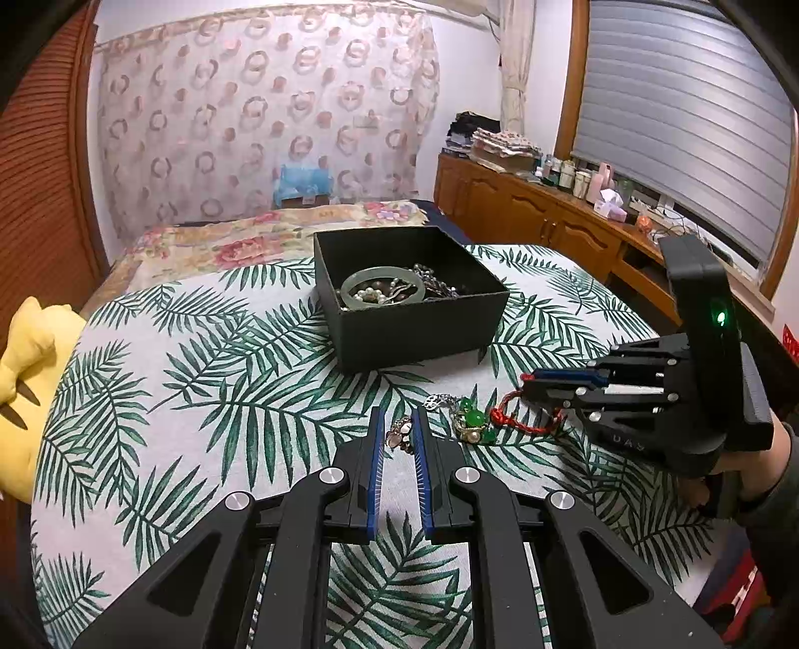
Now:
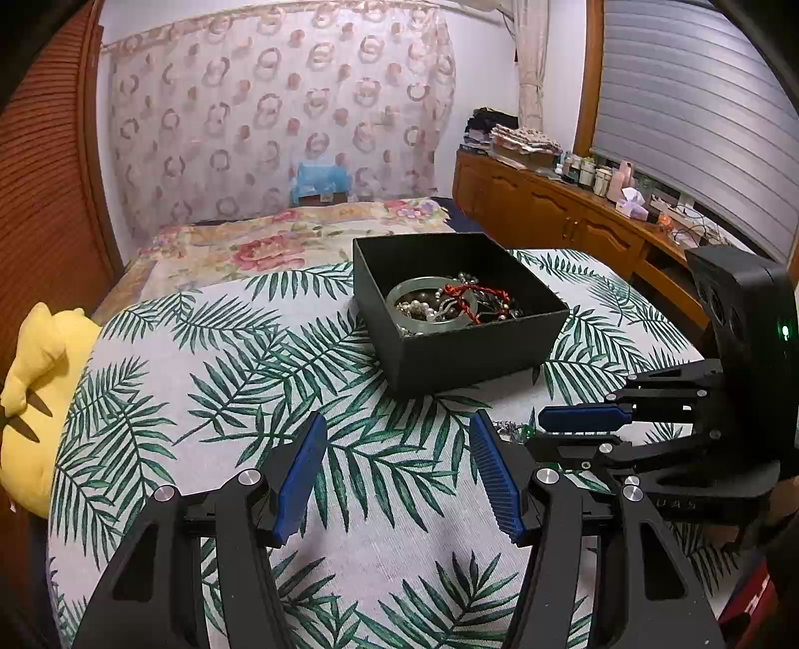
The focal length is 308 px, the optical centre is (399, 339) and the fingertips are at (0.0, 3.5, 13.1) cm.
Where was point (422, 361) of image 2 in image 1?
[362, 336]
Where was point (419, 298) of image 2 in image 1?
[373, 286]
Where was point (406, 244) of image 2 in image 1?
[361, 237]
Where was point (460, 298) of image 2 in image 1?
[412, 286]
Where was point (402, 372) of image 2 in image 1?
[343, 346]
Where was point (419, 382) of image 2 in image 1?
[361, 356]
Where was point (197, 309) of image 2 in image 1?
[175, 299]
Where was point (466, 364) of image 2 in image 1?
[406, 341]
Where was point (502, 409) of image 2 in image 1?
[443, 384]
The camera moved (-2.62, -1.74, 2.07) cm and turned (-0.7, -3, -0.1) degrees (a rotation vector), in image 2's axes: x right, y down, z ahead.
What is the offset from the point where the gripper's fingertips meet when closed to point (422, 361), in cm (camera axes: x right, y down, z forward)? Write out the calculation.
Same point in image 1: (362, 336)
Lens distortion: small
Without the rotation = (362, 336) rotated by (0.7, 3, 0.1) degrees = (378, 332)
Shift in x = 378 − 422 = -44 px
Pixels from centre = 378 − 399 = -21 px
Depth = (focal length × move right − pixels from centre × move ahead) ÷ shift = (308 × (-2.62) − (-21) × 2.07) ÷ (-44) = (-806.96 − (-43.47)) ÷ (-44) = -763.49 ÷ (-44) = 17.4 cm
Right of the camera = (x − centre x) × depth ÷ focal length = (422 − 399) × 17.4 ÷ 308 = 1.3 cm
Down from the camera = (y − centre y) × depth ÷ focal length = (361 − 339) × 17.4 ÷ 308 = 1.2 cm
From the fingertips = (right, down, depth) − fingertips = (1.3, 1.2, 17.4) − (0.0, 3.5, 13.1) = (1.3, -2.3, 4.3) cm
Between the fingers? no
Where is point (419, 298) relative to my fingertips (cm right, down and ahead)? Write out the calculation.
Same point in image 1: (373, 286)
Lens distortion: small
Without the rotation = (373, 286) rotated by (0.7, 3, 0.1) degrees = (389, 282)
Shift in x = 389 − 419 = -30 px
Pixels from centre = 389 − 399 = -10 px
Depth = (focal length × move right − pixels from centre × move ahead) ÷ shift = (308 × (-2.62) − (-10) × 2.07) ÷ (-30) = (-806.96 − (-20.7)) ÷ (-30) = -786.26 ÷ (-30) = 26.2 cm
Right of the camera = (x − centre x) × depth ÷ focal length = (419 − 399) × 26.2 ÷ 308 = 1.7 cm
Down from the camera = (y − centre y) × depth ÷ focal length = (298 − 339) × 26.2 ÷ 308 = -3.5 cm
From the fingertips = (right, down, depth) − fingertips = (1.7, -3.5, 26.2) − (0.0, 3.5, 13.1) = (1.7, -7.0, 13.1) cm
Between the fingers? no
